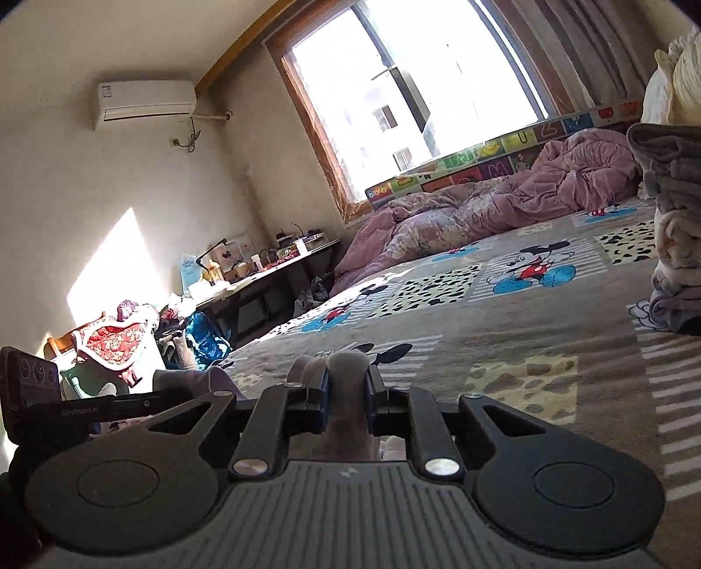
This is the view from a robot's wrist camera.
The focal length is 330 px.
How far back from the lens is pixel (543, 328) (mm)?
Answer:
approximately 403mm
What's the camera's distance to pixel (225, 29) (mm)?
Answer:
approximately 1636mm
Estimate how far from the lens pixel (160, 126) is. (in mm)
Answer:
approximately 1927mm
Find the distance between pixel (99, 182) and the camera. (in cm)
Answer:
approximately 154.9cm
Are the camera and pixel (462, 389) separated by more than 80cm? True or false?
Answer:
false
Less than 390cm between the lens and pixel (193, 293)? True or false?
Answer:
true
